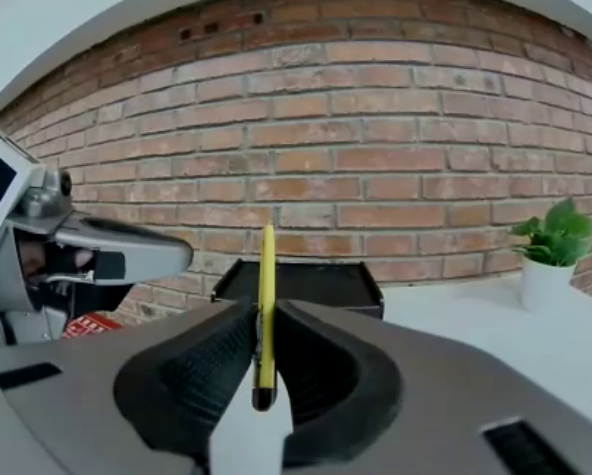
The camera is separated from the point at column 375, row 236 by 18.8 inches.
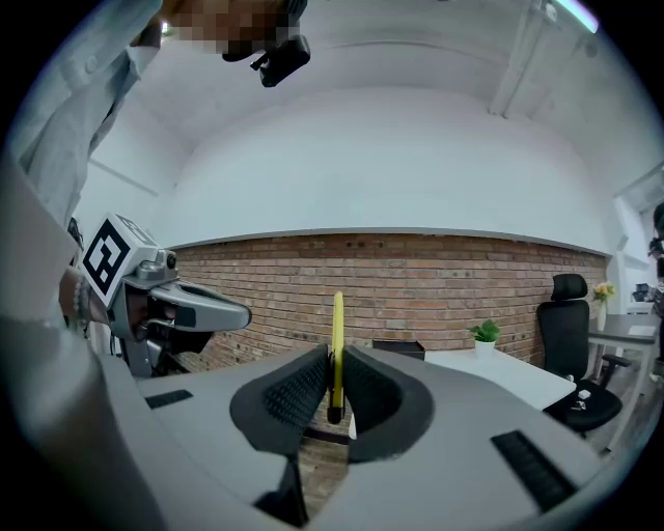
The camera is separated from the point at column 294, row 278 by 40.8 inches.
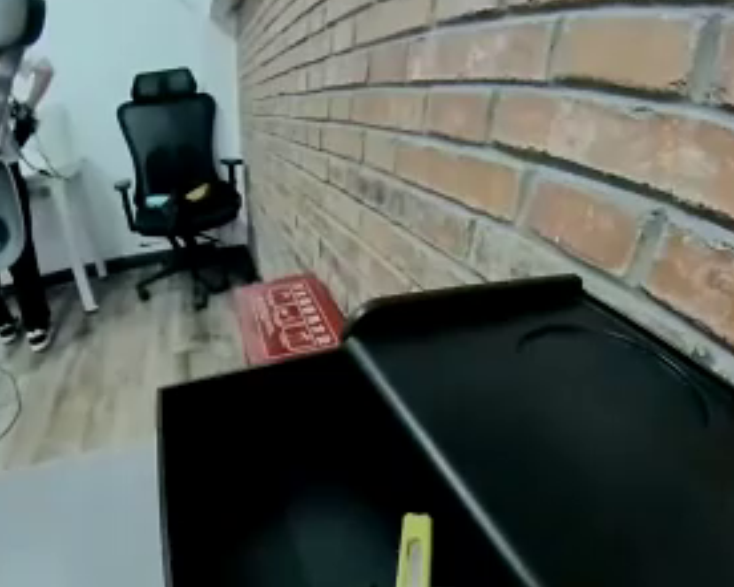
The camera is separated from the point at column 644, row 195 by 8.8 inches.
